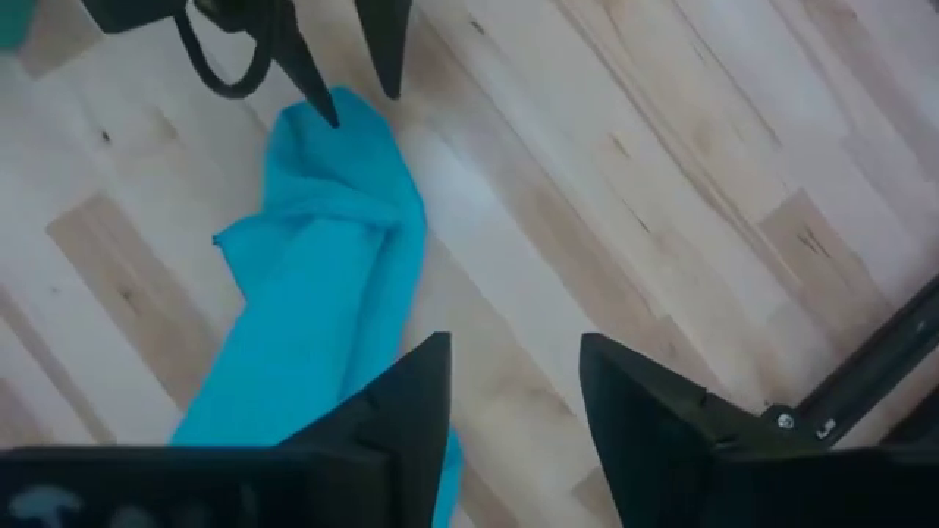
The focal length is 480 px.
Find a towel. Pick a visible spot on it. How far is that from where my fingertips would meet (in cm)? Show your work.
Where the fingertips would meet: pixel (516, 347), depth ≈ 10.9 cm
Towel: pixel (316, 323), depth ≈ 24.6 cm
Ahead = object depth - fingertip depth = 24.6 - 10.9 = 13.7 cm
Right of the fingertips ≈ -9.0 cm
Down from the fingertips ≈ 1.1 cm
Distance = √(ahead² + right² + down²) = √(13.7² + (-9.0)² + 1.1²) = 16.4 cm
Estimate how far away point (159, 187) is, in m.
0.277
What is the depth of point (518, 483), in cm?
28.5
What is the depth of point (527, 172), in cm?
30.2
